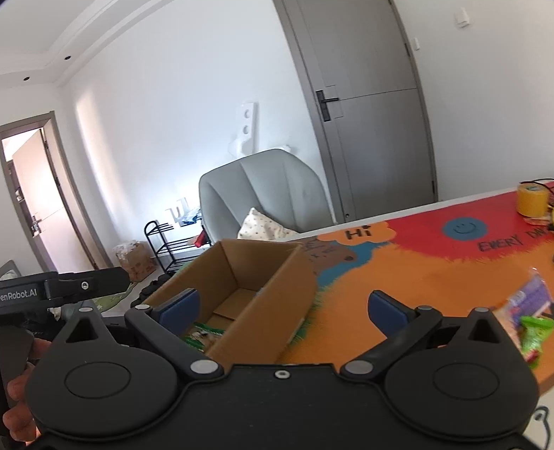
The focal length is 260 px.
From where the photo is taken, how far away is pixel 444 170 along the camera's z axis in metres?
1.600

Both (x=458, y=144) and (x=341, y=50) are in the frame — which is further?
(x=341, y=50)

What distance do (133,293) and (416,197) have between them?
2623mm

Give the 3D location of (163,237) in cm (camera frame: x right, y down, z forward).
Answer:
(-109.0, 11.9, 236.6)

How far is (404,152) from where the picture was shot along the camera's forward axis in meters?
1.794

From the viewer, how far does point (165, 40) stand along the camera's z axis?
1.648 m

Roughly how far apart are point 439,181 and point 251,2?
79.51 inches

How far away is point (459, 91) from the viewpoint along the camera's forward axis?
1.052 m

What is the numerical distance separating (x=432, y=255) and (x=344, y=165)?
5.343 feet

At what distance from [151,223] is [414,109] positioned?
2469 millimetres

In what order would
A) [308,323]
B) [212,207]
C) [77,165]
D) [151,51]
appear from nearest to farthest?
[308,323], [212,207], [151,51], [77,165]

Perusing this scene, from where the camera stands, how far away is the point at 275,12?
148.5 centimetres

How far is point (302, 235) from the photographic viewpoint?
60.0 cm

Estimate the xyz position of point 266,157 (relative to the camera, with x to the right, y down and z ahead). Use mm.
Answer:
(-41, -271, 1033)

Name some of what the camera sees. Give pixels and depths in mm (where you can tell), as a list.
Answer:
- green packet [534,334]
- box [268,299]: 271 mm

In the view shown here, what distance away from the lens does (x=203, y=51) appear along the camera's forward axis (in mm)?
1673

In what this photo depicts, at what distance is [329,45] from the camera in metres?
1.551
